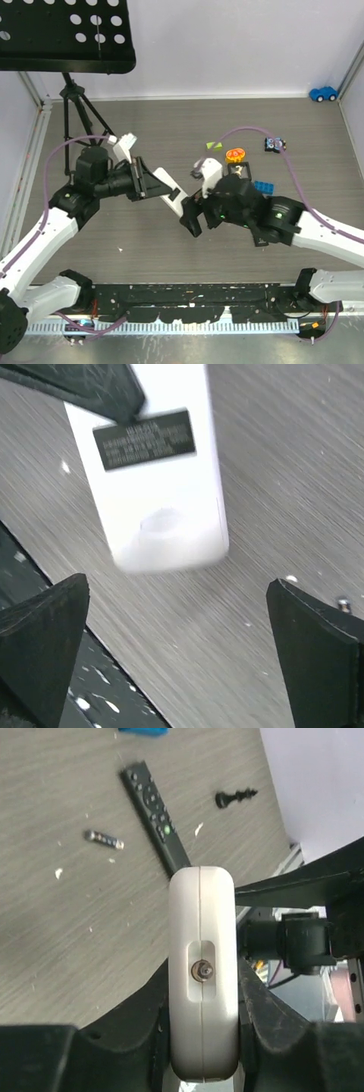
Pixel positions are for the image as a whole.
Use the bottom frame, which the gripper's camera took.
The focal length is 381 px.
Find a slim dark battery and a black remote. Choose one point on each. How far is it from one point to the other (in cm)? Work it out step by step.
Slim dark battery: pixel (104, 839), depth ≈ 38.4 cm
Black remote: pixel (153, 809), depth ≈ 43.6 cm
Gap in the image plane ≈ 6.1 cm
Depth gap = 43.6 - 38.4 = 5.2 cm
Distance = √(gap in the image plane² + depth gap²) = √(6.1² + 5.2²) = 8.0 cm
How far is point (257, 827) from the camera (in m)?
0.674
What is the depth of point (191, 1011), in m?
0.088
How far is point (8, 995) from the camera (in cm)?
30.6
